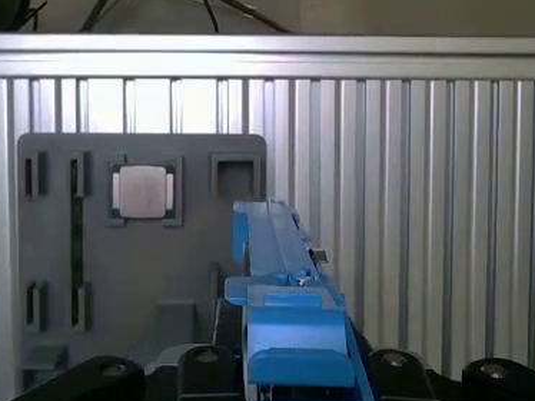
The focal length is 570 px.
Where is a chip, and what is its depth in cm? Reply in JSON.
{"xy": [145, 191], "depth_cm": 46.0}
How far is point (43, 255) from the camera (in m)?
0.465
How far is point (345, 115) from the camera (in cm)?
49.6
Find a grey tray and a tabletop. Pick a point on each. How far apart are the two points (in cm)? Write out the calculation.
Grey tray: at (60, 264), depth ≈ 46.6 cm
Tabletop: at (489, 221), depth ≈ 50.5 cm
Offset across the image ≈ 37.3 cm
Depth offset = 50.5 - 46.6 = 3.9 cm
Total distance = √(offset across the image² + depth offset²) = √(37.3² + 3.9²) = 37.5 cm
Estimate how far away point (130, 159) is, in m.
0.469
